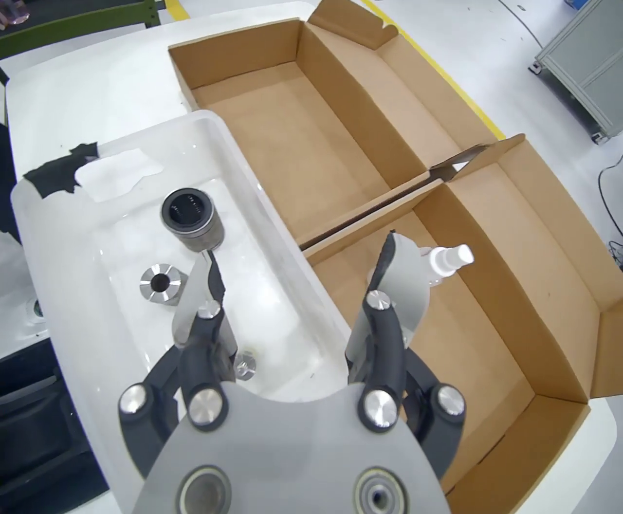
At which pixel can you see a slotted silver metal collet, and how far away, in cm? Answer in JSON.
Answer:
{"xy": [160, 281], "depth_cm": 22.8}

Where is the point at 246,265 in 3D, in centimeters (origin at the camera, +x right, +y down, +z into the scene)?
(-6.9, 2.4, 28.9)

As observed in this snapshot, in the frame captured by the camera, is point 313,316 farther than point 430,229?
No

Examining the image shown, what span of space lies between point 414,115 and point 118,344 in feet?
1.649

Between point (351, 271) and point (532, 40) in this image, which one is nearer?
point (351, 271)

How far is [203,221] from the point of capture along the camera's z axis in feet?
0.742

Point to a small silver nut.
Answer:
[246,366]

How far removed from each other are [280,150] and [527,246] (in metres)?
0.374

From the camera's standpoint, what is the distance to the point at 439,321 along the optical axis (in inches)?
11.67

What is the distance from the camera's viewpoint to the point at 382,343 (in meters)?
0.073

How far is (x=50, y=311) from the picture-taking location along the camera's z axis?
170mm

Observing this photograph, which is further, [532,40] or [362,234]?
[532,40]

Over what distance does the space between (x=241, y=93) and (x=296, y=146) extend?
129 millimetres

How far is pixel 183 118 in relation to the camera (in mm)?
227

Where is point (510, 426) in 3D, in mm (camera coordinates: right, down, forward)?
(271, 233, 266)

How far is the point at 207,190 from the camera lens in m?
0.311

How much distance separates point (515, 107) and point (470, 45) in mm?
639

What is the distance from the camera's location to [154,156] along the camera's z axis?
0.244 m

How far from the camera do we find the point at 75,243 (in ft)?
0.873
